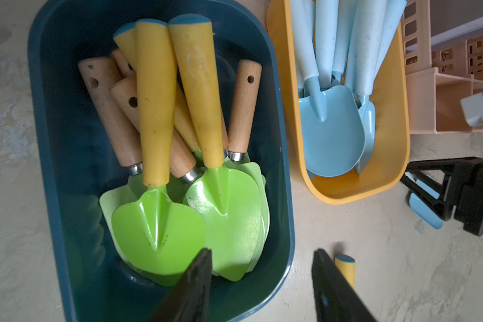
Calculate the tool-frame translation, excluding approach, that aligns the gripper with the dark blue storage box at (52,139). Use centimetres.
Left by 12.9 cm, up by 3.1 cm
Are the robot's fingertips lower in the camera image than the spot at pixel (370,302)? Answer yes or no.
No
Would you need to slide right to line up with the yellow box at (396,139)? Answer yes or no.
Yes
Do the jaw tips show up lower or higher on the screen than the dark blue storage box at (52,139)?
Lower
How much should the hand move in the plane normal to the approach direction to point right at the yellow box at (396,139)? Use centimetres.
Right by 16.4 cm, down by 3.0 cm
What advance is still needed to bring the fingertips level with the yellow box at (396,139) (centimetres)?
Approx. 17.3 cm
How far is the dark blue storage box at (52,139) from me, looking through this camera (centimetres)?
Approx. 12.7 cm
